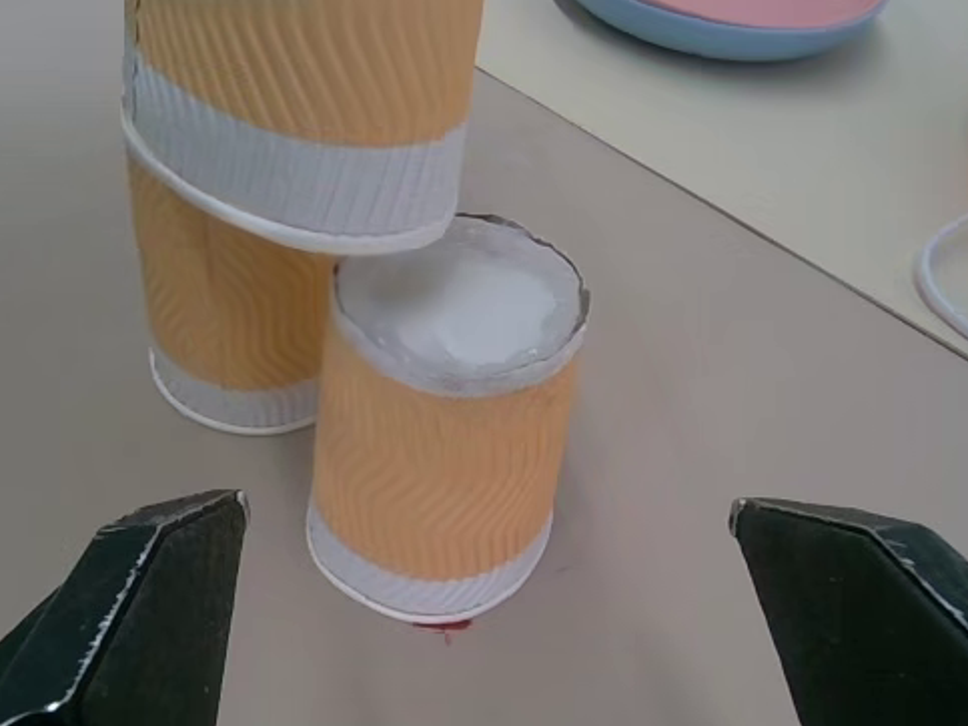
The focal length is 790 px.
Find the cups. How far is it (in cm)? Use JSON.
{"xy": [439, 444], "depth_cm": 17.4}
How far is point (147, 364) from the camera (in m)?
0.263
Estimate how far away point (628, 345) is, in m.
0.289
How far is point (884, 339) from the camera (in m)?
0.305
